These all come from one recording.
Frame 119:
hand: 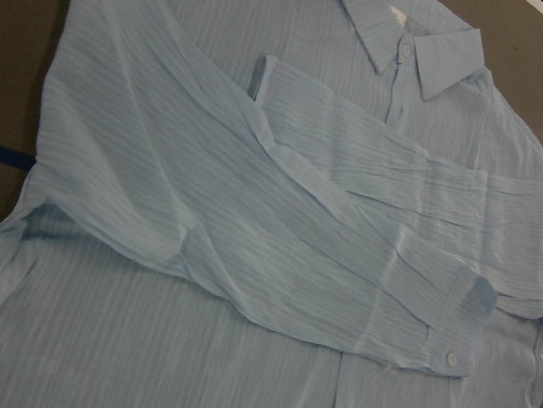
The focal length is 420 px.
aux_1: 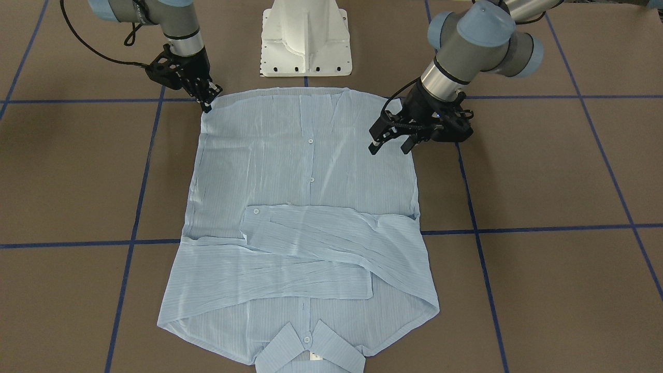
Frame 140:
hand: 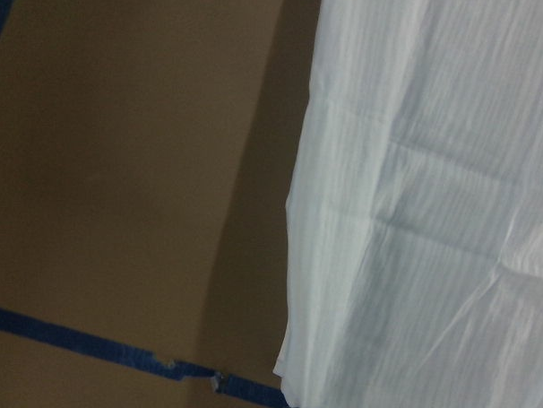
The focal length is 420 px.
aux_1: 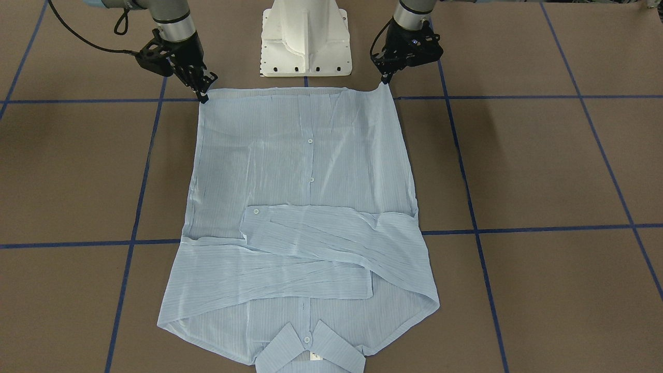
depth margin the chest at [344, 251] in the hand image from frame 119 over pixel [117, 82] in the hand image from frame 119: 0.07 m
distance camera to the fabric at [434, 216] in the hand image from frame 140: 0.21 m
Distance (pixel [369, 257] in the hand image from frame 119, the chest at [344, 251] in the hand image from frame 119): 0.03 m
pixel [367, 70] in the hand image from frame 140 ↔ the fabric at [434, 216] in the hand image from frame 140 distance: 0.08 m
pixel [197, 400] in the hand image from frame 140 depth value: 0.20 m
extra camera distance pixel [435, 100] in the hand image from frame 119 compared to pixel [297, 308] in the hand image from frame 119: 0.11 m
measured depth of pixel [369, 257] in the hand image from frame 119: 0.37 m
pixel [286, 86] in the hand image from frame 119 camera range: 0.35 m
